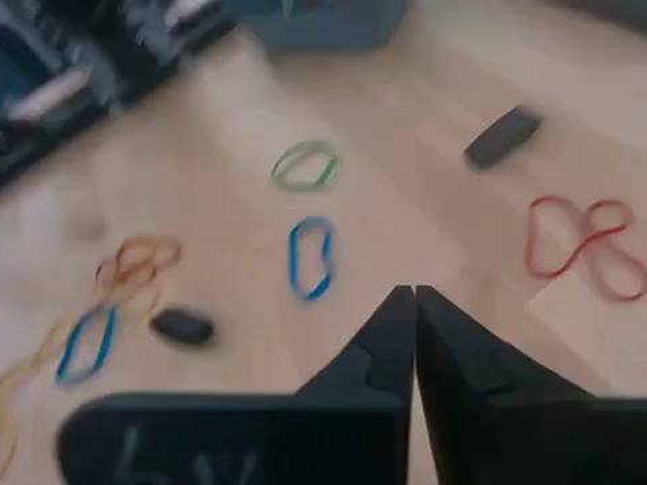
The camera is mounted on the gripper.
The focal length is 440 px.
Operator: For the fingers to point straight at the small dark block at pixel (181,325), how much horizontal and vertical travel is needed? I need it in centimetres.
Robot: Left 15.1 centimeters and down 11.7 centimeters
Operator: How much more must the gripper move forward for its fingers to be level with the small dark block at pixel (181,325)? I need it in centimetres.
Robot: 18.6 centimeters
